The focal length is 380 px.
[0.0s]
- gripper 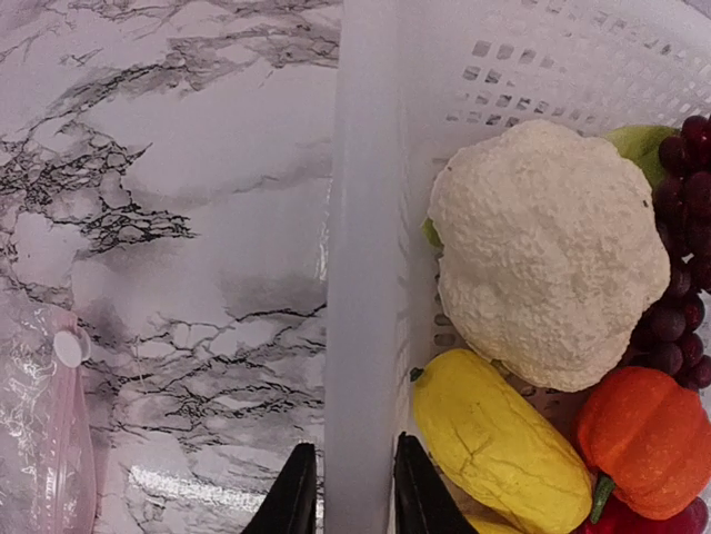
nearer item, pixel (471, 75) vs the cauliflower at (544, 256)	the cauliflower at (544, 256)
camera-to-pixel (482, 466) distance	12 centimeters
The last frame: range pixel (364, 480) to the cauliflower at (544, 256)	9 centimeters
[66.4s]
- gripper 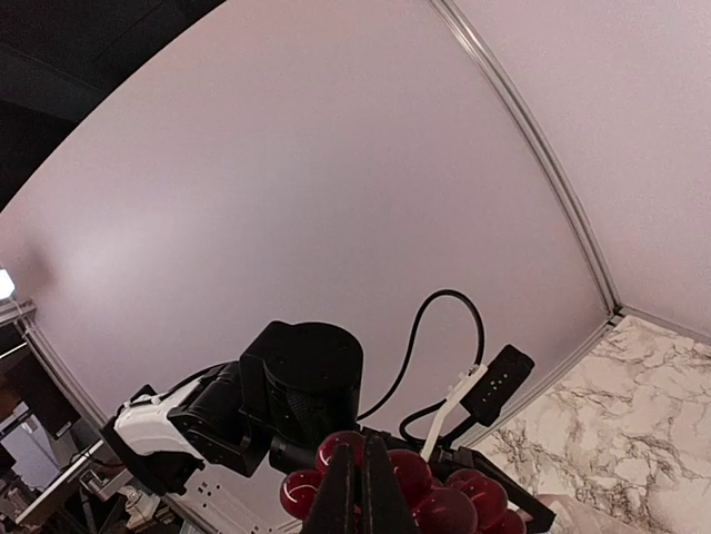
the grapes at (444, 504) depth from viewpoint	8 centimeters
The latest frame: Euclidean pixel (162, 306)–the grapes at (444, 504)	66 centimeters
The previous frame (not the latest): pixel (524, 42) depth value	12 centimeters
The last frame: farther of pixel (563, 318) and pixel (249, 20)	pixel (563, 318)
